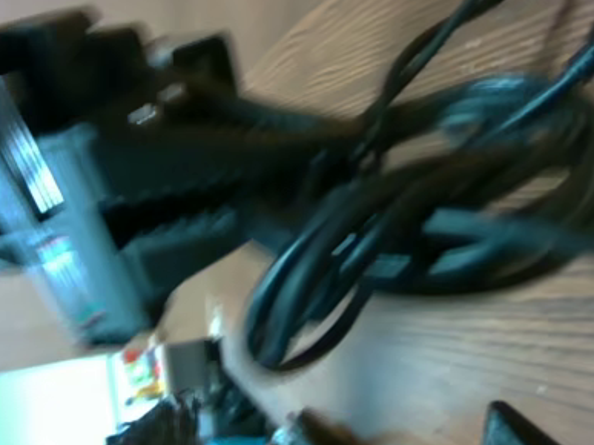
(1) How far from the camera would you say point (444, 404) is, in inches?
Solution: approx. 11.1 inches
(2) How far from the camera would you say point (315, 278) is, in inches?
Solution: approx. 4.7 inches
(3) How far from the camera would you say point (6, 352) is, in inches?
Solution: approx. 31.3 inches
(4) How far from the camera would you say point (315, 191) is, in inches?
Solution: approx. 6.0 inches
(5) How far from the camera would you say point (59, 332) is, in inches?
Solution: approx. 32.2 inches
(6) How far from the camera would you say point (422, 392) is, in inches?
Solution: approx. 11.9 inches
